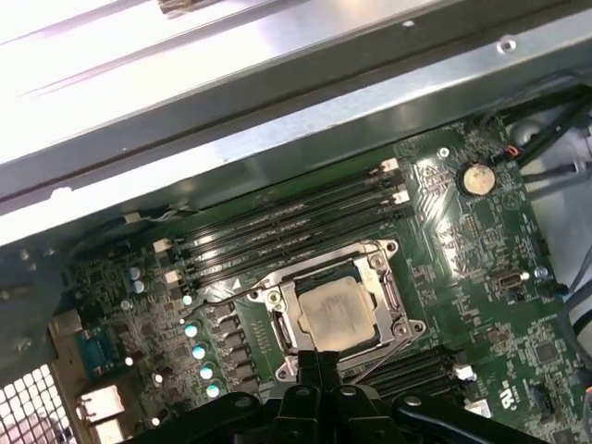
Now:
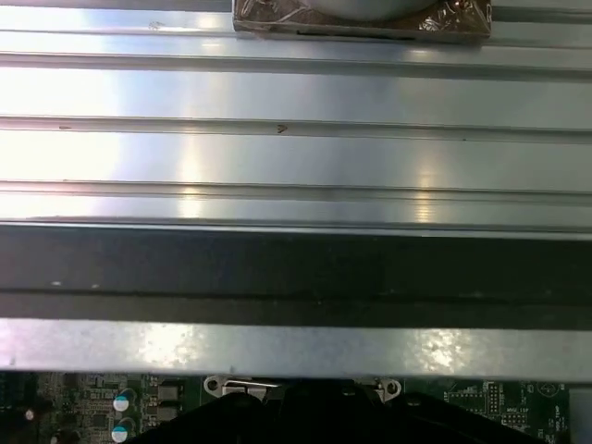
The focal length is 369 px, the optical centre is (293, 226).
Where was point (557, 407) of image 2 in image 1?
[524, 214]
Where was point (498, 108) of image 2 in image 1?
out of view
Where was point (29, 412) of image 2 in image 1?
[128, 359]
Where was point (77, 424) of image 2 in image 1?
[165, 360]
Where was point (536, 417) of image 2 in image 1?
[510, 227]
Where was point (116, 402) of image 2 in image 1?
[187, 331]
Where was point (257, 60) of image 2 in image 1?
[191, 32]
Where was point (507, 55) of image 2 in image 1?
out of view
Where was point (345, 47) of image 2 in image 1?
out of view
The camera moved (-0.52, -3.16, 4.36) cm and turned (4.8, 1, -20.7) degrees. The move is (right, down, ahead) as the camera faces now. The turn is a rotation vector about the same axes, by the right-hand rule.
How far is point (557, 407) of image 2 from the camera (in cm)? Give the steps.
Same point in image 1: (524, 214)
Lens distortion: small
Without the rotation = (524, 214) rotated by (-4.8, -1, 20.7) degrees = (501, 326)
Parallax in y = 326 - 407 = -81 px
Pixels from centre = 326 - 226 = 100 px
Depth = (focal length * move down - pixels from centre * move ahead) / parallax = (369 * (-3.16) - 100 * 4.36) / (-81) = (-1166.04 - 436) / (-81) = -1602.04 / (-81) = 19.8 cm
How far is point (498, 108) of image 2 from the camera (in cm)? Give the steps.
Same point in image 1: out of view, so can't triangulate
Depth ≈ 22.7 cm
